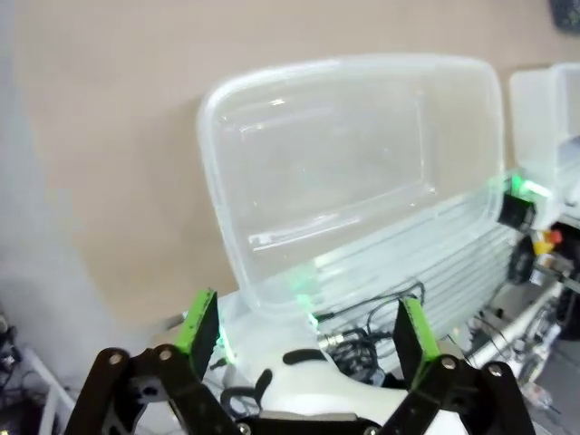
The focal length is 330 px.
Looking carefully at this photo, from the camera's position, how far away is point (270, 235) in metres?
0.406

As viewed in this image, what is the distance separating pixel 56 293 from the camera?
95.4 cm

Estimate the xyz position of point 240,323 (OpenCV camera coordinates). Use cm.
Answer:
(-6.2, 14.7, 46.8)

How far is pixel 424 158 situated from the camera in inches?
19.36

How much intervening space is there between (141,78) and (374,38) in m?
0.305

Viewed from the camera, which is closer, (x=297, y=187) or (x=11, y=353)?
(x=297, y=187)

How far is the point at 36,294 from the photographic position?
0.920 metres

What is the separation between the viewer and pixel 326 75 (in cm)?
37.5

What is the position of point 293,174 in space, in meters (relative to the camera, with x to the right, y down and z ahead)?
(0.012, -0.061, 0.396)

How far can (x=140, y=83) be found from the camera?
0.285 m

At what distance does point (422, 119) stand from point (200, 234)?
14.69 inches

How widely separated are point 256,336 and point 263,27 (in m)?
0.399

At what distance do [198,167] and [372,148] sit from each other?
24.1cm

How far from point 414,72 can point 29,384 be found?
1.670 meters

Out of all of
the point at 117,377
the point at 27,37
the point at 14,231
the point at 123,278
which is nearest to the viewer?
the point at 117,377

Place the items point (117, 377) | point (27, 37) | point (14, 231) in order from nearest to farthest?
point (117, 377)
point (27, 37)
point (14, 231)

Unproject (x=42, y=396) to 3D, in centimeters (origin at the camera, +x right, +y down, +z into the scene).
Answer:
(-105.5, 75.4, 101.7)

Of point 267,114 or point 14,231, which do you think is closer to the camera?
point 267,114

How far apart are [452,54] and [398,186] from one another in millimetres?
254

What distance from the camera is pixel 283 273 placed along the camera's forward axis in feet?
1.418

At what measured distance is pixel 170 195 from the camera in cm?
33.5

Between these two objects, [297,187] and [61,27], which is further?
[297,187]

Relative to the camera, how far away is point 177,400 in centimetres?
7.9
